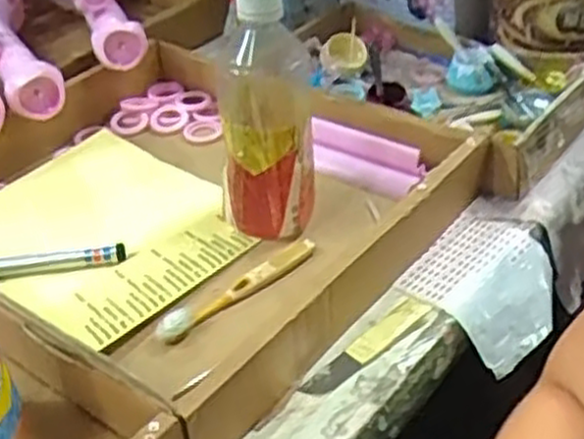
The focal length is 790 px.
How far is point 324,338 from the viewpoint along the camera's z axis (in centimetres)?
50.9

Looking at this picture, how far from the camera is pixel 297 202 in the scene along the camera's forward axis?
594 millimetres

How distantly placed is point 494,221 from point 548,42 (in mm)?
243

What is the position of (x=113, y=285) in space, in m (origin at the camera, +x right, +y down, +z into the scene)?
(-0.126, 0.046, 0.550)

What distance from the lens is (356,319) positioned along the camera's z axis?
0.536 m

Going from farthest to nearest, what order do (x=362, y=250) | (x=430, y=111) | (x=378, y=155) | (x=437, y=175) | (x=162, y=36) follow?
(x=162, y=36)
(x=430, y=111)
(x=378, y=155)
(x=437, y=175)
(x=362, y=250)

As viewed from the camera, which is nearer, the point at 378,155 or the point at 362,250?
the point at 362,250

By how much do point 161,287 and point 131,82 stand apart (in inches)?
11.55

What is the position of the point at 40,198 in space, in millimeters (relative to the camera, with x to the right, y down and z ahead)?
(-208, -17, 649)

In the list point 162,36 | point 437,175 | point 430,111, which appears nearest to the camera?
point 437,175

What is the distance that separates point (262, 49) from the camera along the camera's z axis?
0.548 metres

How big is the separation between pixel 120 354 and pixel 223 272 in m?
0.097

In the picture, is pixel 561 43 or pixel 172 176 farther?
pixel 561 43

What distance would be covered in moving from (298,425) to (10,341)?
197mm

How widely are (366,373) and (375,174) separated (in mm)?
201

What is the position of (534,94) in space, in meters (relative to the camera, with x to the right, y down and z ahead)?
(0.223, -0.114, 0.729)

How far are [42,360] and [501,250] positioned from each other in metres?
0.336

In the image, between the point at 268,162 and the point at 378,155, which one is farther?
the point at 378,155

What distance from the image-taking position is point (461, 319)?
0.546 meters

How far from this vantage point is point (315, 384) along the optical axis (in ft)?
1.633

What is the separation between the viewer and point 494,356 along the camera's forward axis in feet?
1.786

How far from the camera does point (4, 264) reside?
581 millimetres

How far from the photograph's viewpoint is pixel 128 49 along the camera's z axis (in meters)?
0.754
